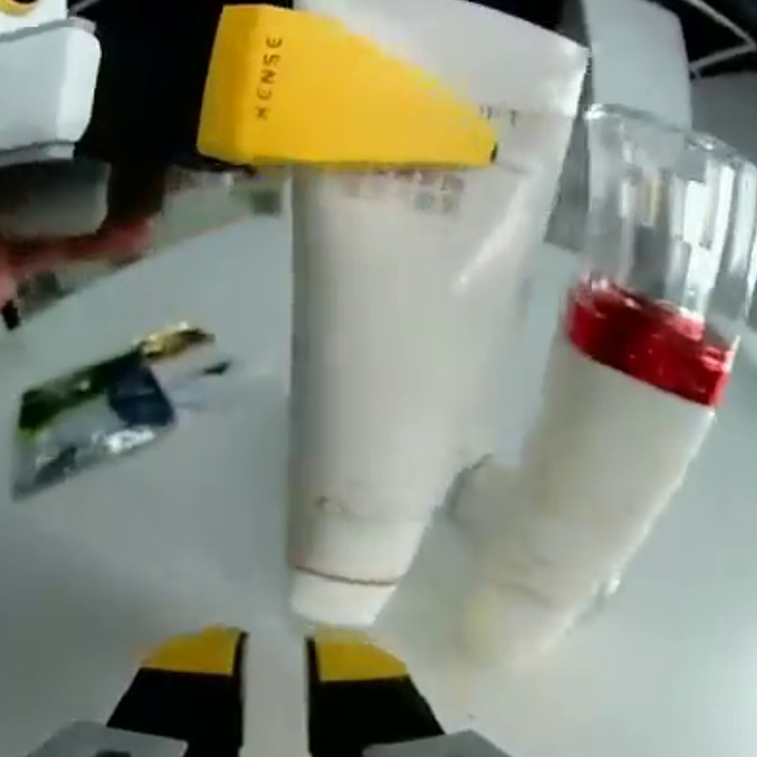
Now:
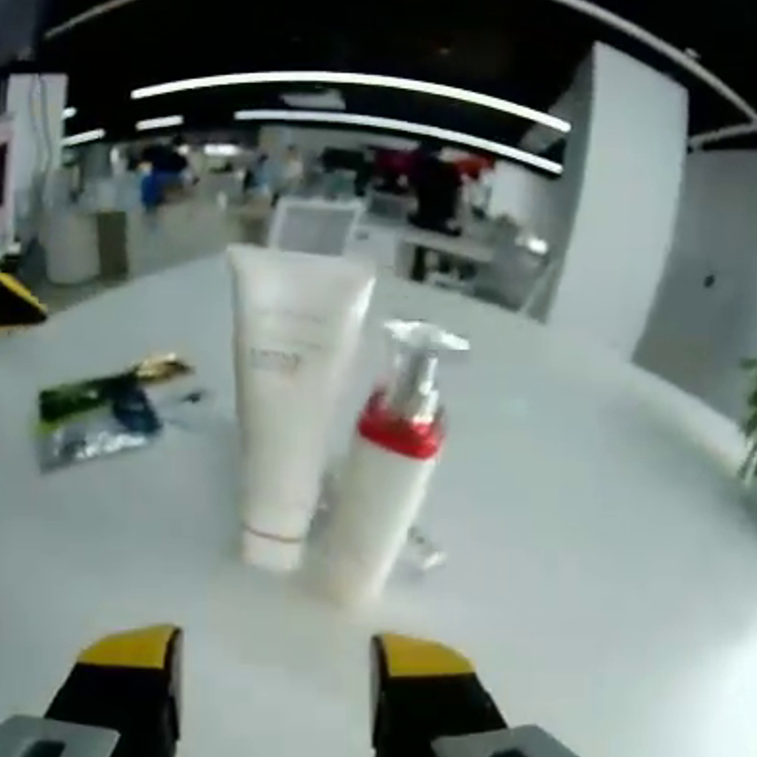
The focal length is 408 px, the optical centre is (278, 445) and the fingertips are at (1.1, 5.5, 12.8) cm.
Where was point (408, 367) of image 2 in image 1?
[649, 213]
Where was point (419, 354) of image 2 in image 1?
[665, 182]
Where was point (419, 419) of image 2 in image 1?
[686, 315]
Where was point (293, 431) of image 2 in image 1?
[430, 346]
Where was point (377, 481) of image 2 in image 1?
[597, 447]
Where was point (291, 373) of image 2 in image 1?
[439, 217]
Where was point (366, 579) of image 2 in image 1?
[541, 623]
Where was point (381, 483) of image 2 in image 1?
[604, 451]
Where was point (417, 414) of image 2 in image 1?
[682, 302]
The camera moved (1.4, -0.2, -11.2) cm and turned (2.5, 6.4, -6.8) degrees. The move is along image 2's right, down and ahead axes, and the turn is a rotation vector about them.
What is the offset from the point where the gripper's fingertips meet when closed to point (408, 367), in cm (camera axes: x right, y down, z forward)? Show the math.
Same point in image 1: (649, 213)
Lens distortion: too large to triangulate
Depth by eye ≈ 15.7 cm
Right of the camera ≈ 5.2 cm
Down from the camera ≈ -3.2 cm
From the fingertips = (right, down, depth) − fingertips = (5.2, -3.2, 15.7) − (1.1, 5.5, 12.8) = (4.1, -8.7, 2.9) cm
Between the fingers? no
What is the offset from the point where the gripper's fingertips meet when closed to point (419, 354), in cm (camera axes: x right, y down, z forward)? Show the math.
Same point in image 1: (665, 182)
Lens distortion: too large to triangulate
Depth by eye ≈ 15.2 cm
Right of the camera ≈ 5.6 cm
Down from the camera ≈ -3.6 cm
From the fingertips = (right, down, depth) − fingertips = (5.6, -3.6, 15.2) − (1.1, 5.5, 12.8) = (4.5, -9.1, 2.4) cm
Between the fingers? no
